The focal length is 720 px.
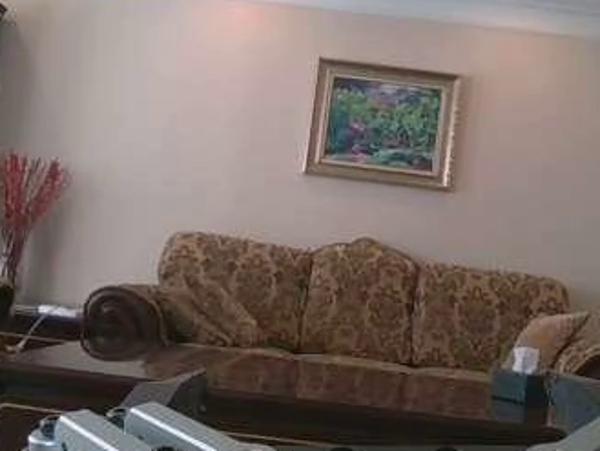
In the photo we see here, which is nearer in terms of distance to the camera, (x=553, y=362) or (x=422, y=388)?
(x=422, y=388)

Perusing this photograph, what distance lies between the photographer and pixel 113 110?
13.002 ft

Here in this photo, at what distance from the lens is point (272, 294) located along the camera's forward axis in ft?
11.48

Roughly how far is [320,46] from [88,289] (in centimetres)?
180.4

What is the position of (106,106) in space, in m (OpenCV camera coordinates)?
(-1.053, -0.651, 3.968)

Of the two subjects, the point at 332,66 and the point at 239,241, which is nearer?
the point at 239,241

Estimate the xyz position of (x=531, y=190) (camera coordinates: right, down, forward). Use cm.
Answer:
(124.8, -18.8, 378.4)

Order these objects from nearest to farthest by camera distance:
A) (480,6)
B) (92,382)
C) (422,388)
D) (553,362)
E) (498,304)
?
1. (92,382)
2. (422,388)
3. (553,362)
4. (498,304)
5. (480,6)

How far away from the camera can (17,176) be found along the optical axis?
3738 millimetres

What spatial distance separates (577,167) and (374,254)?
4.033 feet

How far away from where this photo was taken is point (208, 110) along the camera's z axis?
3932 mm

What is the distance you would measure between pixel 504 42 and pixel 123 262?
7.845 feet

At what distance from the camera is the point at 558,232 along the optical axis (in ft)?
12.32

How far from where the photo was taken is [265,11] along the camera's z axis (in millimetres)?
3964

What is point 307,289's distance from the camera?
3543mm

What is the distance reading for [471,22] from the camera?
3891mm

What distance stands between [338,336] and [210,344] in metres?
0.71

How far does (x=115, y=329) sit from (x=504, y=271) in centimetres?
201.1

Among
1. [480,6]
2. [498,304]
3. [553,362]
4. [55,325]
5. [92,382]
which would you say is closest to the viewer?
[92,382]

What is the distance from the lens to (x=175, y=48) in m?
3.98

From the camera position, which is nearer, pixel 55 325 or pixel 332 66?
pixel 55 325

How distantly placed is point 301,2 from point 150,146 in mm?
1152

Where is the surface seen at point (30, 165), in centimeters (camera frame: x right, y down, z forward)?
(-143.0, -32.2, 387.6)
